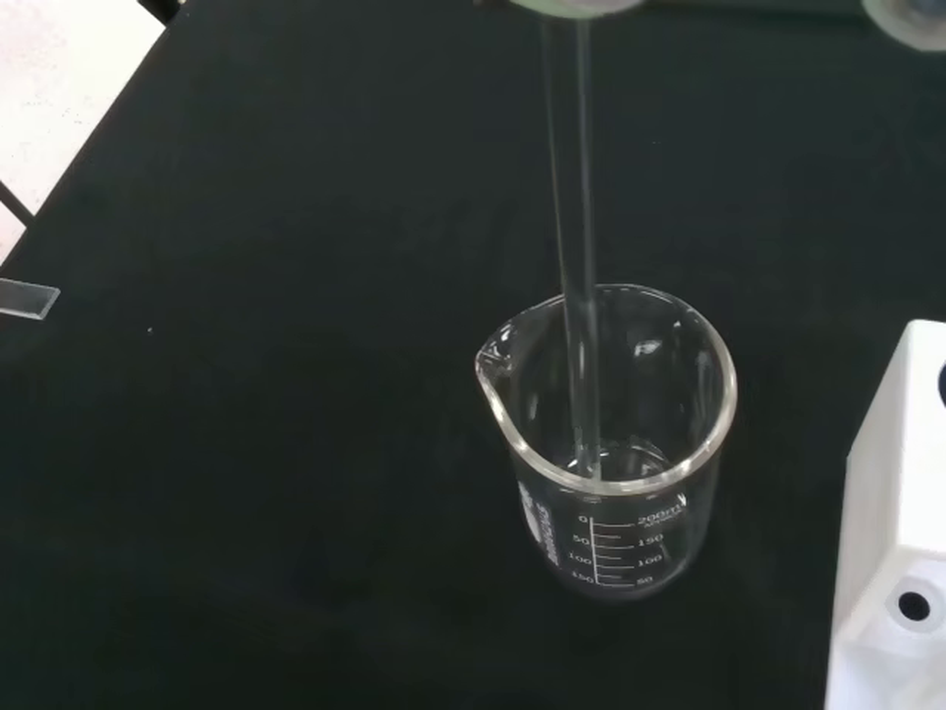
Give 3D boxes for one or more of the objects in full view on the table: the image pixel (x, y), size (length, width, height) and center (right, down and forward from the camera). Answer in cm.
- clear glass beaker: [668, 391]; [6.7, 6.6, 9.8]; [4.4, 3.4, 29.2] cm

